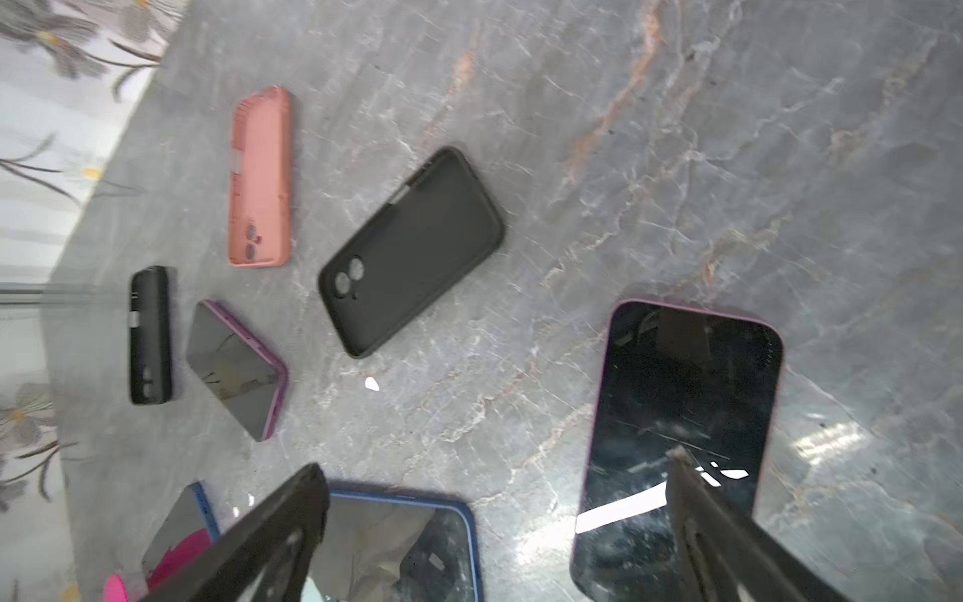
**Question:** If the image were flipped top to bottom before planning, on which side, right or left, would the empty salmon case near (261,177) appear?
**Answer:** Left

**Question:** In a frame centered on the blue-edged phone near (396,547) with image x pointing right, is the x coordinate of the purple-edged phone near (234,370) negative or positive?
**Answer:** Negative

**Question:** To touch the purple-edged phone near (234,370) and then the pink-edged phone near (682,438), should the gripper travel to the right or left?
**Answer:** Right

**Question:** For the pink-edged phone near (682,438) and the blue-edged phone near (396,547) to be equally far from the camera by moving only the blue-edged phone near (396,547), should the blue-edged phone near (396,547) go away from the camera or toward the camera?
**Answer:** Toward the camera

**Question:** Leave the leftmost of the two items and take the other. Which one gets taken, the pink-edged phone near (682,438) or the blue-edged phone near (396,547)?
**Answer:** The pink-edged phone

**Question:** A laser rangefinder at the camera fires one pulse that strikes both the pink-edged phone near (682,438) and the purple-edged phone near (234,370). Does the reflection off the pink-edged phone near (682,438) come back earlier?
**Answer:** Yes

